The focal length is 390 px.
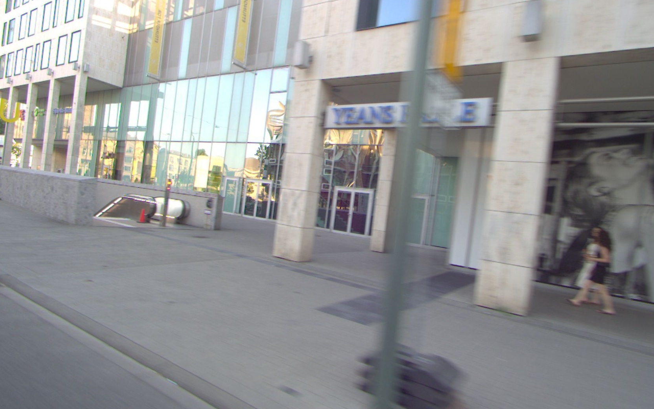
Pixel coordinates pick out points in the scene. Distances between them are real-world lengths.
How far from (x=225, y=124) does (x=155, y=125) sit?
8.49 metres

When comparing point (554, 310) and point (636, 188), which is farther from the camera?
point (636, 188)

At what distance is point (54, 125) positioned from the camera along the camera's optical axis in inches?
1399

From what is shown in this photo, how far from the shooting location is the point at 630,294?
8.04 metres

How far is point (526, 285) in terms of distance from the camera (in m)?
6.33

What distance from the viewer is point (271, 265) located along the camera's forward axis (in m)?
8.66

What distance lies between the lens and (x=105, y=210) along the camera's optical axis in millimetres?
17032

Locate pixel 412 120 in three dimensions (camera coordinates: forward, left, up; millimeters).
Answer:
(2861, -637, 596)

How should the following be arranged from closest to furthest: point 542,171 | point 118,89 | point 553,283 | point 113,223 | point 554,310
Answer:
1. point 542,171
2. point 554,310
3. point 553,283
4. point 113,223
5. point 118,89

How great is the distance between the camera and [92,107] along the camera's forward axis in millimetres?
38085

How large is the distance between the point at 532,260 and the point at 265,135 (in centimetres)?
2002

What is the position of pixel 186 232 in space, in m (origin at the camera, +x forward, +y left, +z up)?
(14.08, 5.03, -0.96)

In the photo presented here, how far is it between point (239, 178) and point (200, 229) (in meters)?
9.68

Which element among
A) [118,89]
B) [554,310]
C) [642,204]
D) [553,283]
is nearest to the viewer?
[554,310]

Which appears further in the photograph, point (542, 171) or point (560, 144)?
point (560, 144)

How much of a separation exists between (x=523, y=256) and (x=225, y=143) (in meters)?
22.7

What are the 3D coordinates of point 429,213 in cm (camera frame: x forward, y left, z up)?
(305, -82, -7)

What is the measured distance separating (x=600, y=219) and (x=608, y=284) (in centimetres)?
195

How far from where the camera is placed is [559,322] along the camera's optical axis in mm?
6199

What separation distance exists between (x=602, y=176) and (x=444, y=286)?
174 inches

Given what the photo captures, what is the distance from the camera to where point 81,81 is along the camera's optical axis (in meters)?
32.4

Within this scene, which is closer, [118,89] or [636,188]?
[636,188]

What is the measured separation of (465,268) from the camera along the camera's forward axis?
33.1 feet
